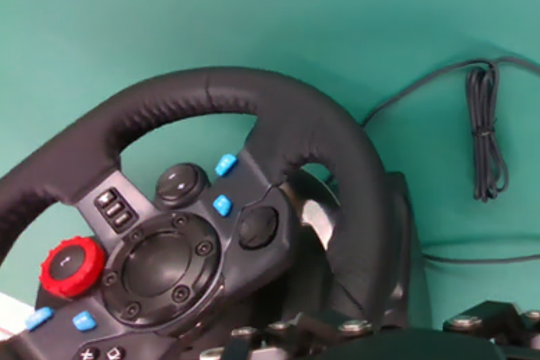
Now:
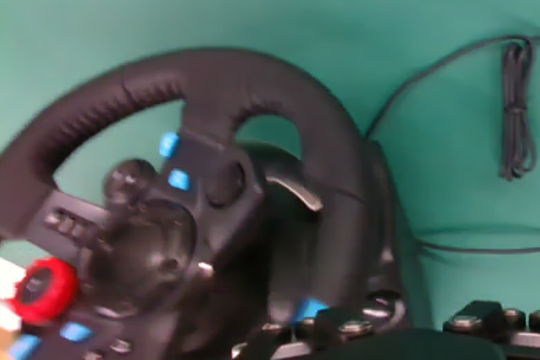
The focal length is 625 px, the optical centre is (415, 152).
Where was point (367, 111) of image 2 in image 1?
hidden
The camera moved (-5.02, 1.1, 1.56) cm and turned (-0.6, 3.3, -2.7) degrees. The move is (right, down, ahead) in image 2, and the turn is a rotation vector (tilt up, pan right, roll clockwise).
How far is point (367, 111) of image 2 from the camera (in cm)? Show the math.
Match in image 1: hidden, so can't triangulate
Depth by eye ~ 49.4 cm
